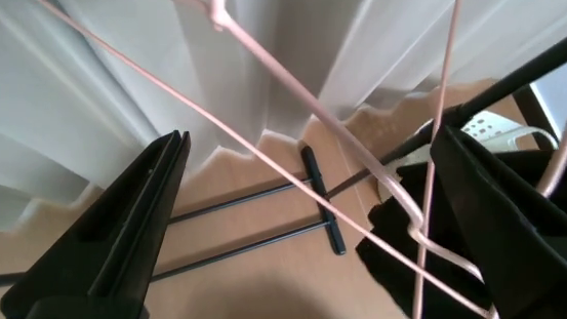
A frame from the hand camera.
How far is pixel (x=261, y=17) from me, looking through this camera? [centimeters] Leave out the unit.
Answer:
56.9
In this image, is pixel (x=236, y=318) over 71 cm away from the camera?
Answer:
Yes
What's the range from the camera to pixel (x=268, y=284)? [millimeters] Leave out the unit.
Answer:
1128
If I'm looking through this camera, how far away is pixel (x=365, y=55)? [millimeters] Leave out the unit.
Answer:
860
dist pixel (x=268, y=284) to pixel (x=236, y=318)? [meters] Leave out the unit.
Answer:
0.144
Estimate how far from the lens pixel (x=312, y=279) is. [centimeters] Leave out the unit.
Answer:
114.8
